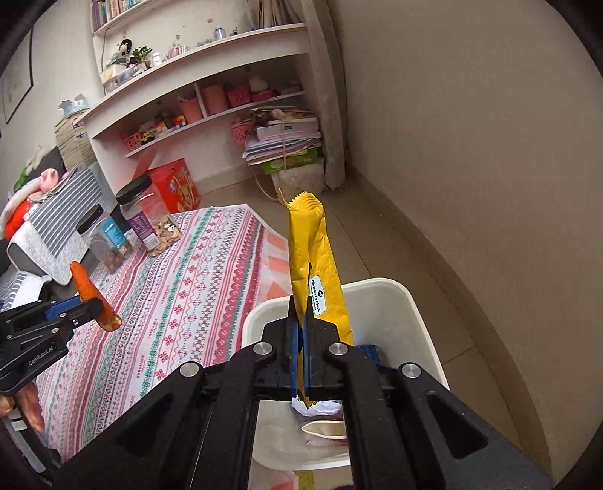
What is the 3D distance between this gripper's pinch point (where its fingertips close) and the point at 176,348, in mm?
258

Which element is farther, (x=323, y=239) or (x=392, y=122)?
(x=392, y=122)

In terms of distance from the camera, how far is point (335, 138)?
842 mm

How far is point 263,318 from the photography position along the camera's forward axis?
31.0cm

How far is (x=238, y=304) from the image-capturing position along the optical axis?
32.1 cm

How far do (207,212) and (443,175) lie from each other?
577 mm

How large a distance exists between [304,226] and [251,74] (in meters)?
1.19

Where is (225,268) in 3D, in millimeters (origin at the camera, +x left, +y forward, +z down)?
(129, 380, 38)

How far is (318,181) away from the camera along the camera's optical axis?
3.169 feet

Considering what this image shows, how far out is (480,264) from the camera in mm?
387

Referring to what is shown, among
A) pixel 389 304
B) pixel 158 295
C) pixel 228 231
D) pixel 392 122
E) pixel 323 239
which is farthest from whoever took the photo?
pixel 392 122

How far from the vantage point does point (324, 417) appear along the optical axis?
32.4 cm

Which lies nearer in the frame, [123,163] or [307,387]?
[307,387]

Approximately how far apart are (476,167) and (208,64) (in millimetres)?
870

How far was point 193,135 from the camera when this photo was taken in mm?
1089

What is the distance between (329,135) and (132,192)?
723mm

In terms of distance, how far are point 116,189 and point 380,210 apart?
1171 millimetres

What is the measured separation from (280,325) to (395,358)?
1.031ft

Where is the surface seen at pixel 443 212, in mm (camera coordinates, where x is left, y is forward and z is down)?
(-346, 487, -84)

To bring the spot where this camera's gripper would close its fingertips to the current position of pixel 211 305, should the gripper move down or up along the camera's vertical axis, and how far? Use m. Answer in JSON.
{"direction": "down", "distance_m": 0.054}

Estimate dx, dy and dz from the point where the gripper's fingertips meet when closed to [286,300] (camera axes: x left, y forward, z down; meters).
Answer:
(0.022, 0.181, 0.037)

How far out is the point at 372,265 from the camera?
67.0 cm

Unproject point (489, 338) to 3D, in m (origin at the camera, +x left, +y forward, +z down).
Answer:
(-0.419, 0.360, 0.206)

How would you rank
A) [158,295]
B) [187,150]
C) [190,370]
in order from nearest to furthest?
1. [190,370]
2. [158,295]
3. [187,150]

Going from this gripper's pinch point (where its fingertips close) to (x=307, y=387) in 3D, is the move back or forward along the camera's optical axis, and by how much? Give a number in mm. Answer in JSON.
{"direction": "back", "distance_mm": 64}

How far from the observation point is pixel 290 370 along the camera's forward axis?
7.2 centimetres

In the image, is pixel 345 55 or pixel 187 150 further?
pixel 187 150
